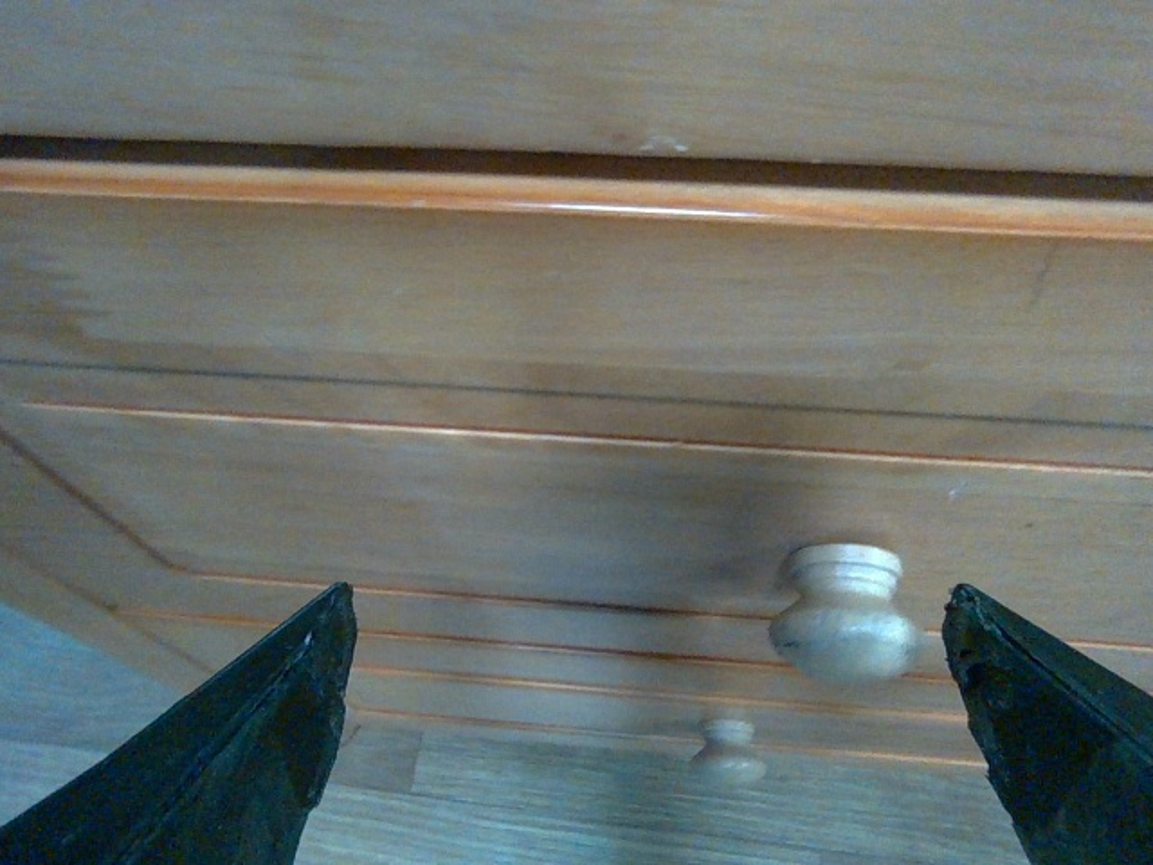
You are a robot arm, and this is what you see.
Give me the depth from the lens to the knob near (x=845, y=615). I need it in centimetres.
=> 10.9 cm
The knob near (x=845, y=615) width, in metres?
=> 0.017 m
